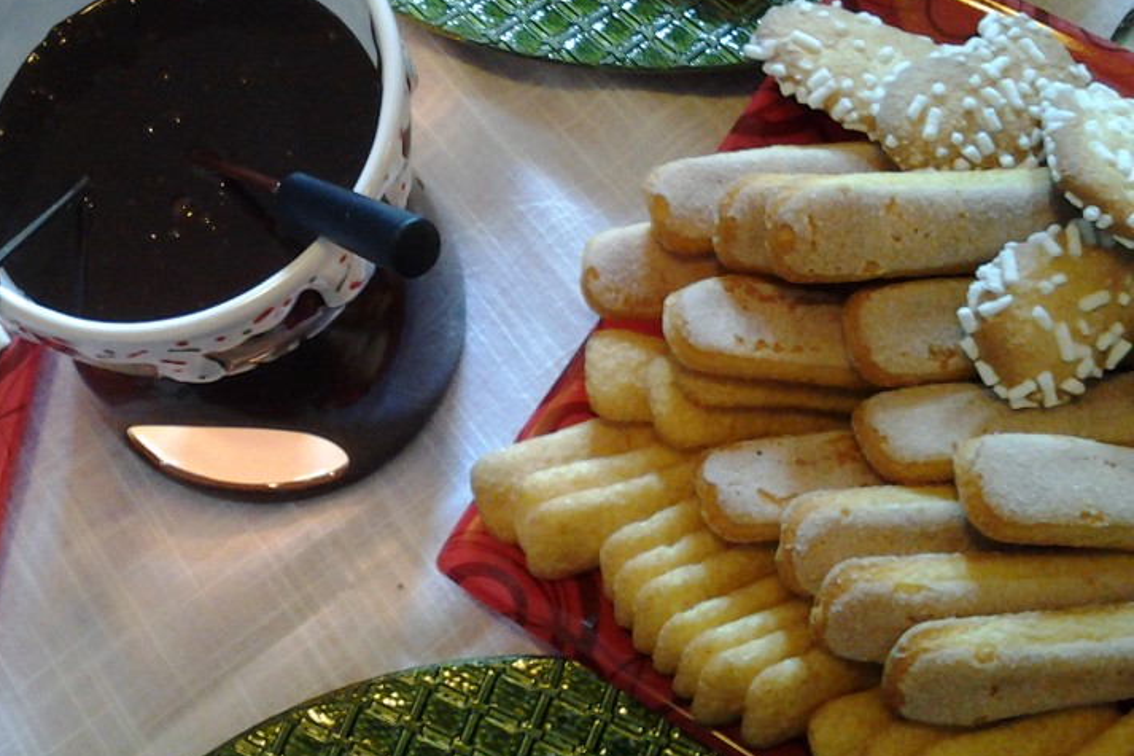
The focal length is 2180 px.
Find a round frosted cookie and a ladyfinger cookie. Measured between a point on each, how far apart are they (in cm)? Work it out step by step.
Round frosted cookie: at (974, 99), depth: about 66.4 cm
Ladyfinger cookie: at (905, 223), depth: about 63.5 cm
Offset across the image: about 4.8 cm
Depth offset = 66.4 - 63.5 = 2.9 cm
Straight-line distance = sqrt(offset across the image^2 + depth offset^2) = sqrt(4.8^2 + 2.9^2) = 5.6 cm
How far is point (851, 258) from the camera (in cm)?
63.4
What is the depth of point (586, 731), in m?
0.652
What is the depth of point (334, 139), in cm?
64.3
